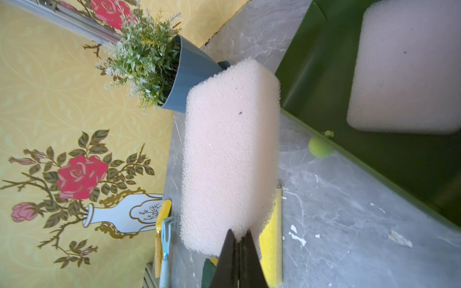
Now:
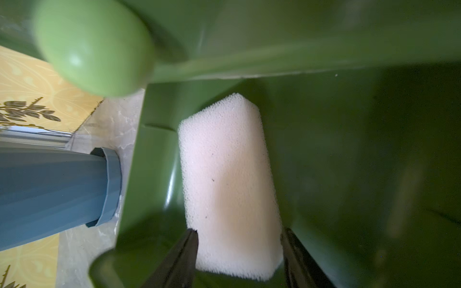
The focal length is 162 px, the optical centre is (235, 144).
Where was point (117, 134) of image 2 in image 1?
[237, 53]
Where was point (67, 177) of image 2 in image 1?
[210, 72]
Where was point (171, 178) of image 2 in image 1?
[303, 73]
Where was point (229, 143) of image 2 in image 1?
[405, 15]
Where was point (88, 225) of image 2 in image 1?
hidden
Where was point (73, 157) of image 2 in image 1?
[212, 60]
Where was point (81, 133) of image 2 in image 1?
hidden
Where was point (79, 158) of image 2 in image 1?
[214, 63]
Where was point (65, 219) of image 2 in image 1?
hidden
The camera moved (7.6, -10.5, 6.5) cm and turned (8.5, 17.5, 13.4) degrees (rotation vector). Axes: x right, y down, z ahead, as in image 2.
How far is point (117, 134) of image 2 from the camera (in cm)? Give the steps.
Same point in image 1: (237, 53)
Lens distortion: small, but non-square pixels can throw off triangulation
Estimated depth: about 30.7 cm
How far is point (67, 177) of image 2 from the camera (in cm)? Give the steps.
Same point in image 1: (210, 72)
Lens distortion: small
With the camera's turn undone = (210, 72) rotated by (-8.5, -17.5, -13.4) degrees = (143, 107)
Shift in x = 143 - 67 = 76 px
Pixels from centre = 143 - 235 = -92 px
Depth = (focal length * move right - pixels from centre * move ahead) / shift = (162 * 7.6 - (-92) * 6.5) / 76 = (1231.2 - (-598)) / 76 = 1829.2 / 76 = 24.1 cm
